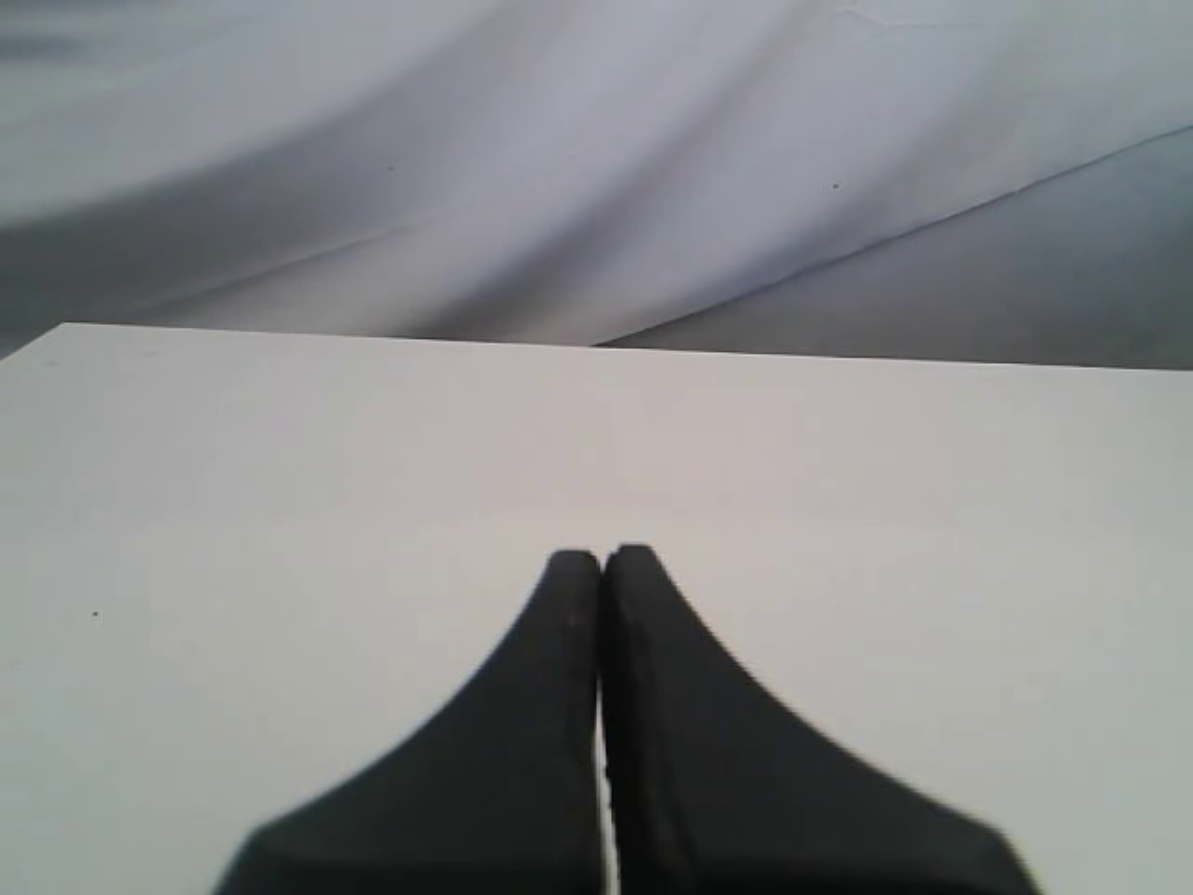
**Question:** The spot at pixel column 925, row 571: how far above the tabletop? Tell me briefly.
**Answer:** It's 0 millimetres up.

